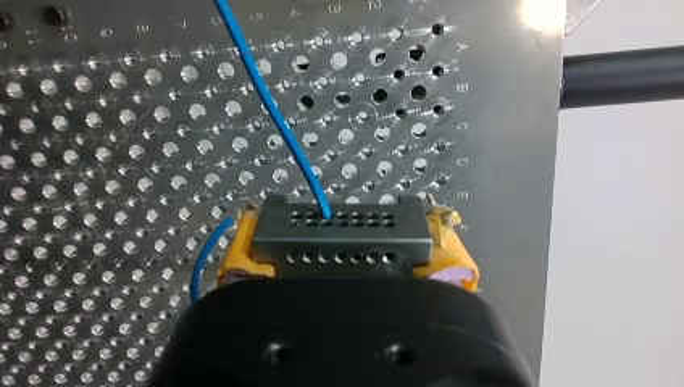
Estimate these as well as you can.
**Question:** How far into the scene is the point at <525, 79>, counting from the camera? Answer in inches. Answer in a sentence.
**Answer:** From where the picture was taken, the point at <525, 79> is about 10.7 inches away.

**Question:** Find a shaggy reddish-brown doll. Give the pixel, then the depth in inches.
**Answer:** The camera can't see the shaggy reddish-brown doll from here.

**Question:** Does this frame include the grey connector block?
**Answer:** yes

